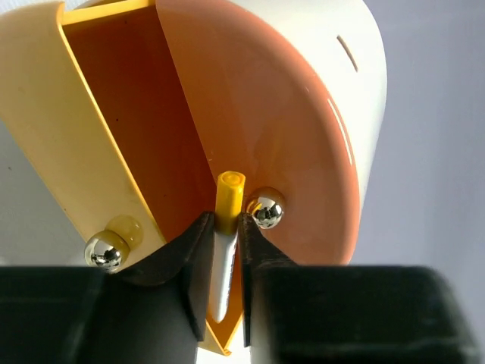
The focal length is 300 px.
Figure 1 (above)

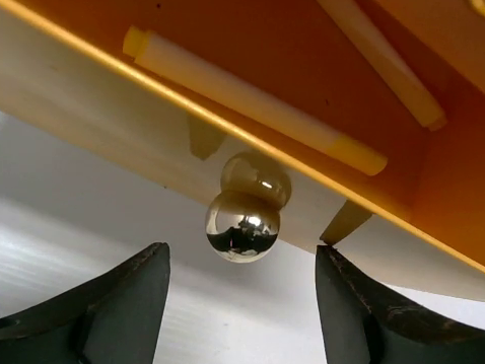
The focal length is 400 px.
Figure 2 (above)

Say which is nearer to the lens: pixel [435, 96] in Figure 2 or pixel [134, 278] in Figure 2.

pixel [134, 278] in Figure 2

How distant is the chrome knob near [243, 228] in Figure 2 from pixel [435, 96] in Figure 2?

14.9 centimetres

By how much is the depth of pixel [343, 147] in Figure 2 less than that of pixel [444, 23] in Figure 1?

22.3 centimetres

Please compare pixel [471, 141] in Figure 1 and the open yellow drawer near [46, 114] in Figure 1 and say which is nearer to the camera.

the open yellow drawer near [46, 114] in Figure 1

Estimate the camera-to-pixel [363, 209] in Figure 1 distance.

63.6 centimetres

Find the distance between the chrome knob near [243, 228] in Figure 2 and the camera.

11.5 centimetres

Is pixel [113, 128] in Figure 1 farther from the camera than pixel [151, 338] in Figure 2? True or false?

true

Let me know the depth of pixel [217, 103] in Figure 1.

14.7 centimetres

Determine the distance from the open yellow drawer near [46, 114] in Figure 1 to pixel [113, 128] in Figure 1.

7.6 centimetres

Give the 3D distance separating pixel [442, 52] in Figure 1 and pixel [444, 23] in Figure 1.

3.6 centimetres

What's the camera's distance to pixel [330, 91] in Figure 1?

12.9 centimetres

